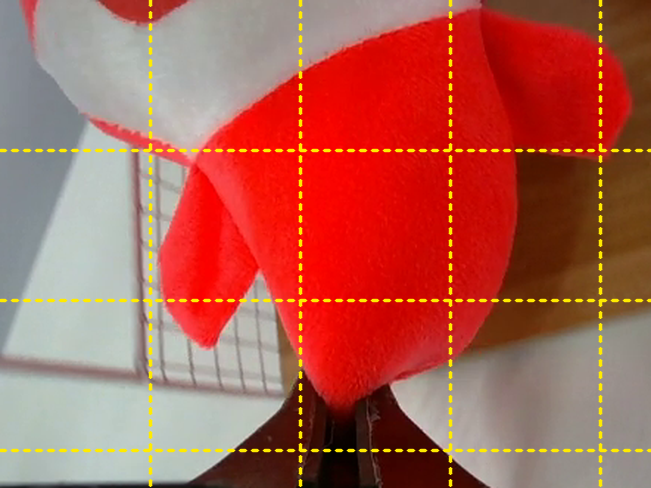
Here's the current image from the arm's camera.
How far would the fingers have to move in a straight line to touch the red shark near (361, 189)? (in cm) Roughly 5.8 centimeters
